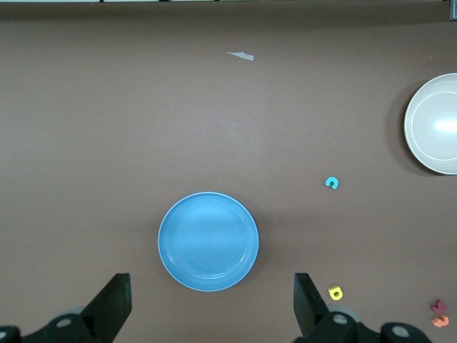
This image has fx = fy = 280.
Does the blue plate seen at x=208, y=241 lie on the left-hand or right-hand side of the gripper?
left
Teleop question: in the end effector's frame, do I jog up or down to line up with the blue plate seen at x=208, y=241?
down
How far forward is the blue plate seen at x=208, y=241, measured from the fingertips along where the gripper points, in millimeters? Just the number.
388
